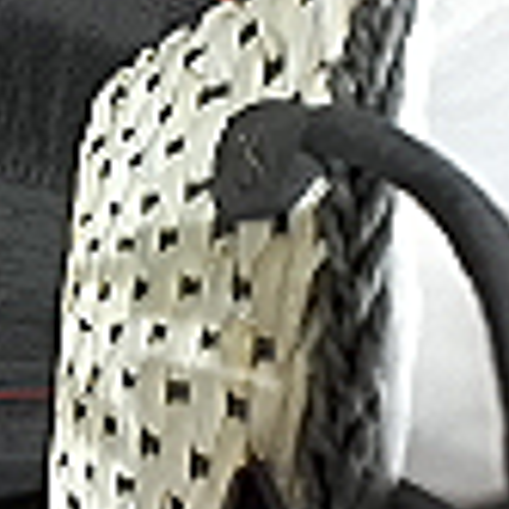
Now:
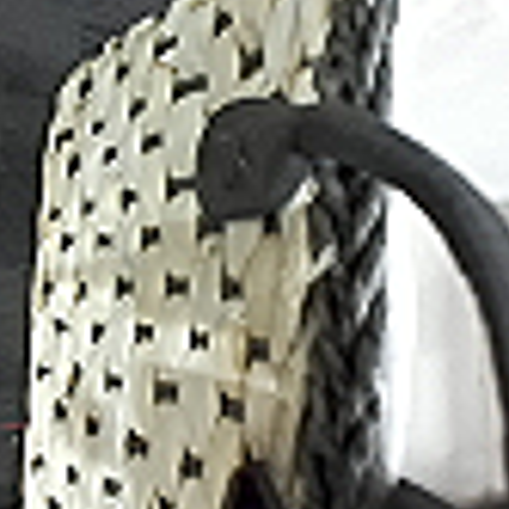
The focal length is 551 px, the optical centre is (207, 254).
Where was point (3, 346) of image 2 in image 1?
[60, 292]
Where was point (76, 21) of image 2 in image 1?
out of view
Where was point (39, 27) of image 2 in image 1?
out of view
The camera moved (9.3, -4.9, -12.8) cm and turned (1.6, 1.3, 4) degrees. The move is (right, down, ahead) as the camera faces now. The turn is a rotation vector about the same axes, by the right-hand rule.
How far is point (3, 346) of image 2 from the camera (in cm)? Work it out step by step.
Same point in image 1: (60, 292)
Lens distortion: small
Corrected for the turn = (60, 292) rotated by (-1.6, -1.3, -4) degrees = (50, 318)
Parallax in x = 50 - 3 = 47 px
Pixels from centre = 50 - 207 = -157 px
Depth = (focal length * move right - pixels from centre * move ahead) / parallax = (551 * 9.3 - (-157) * (-12.8)) / 47 = (5124.3 - 2009.6) / 47 = 3114.7 / 47 = 66.3 cm
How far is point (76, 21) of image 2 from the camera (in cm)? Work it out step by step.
Same point in image 1: out of view, so can't triangulate
Depth by eye ≈ 70.6 cm
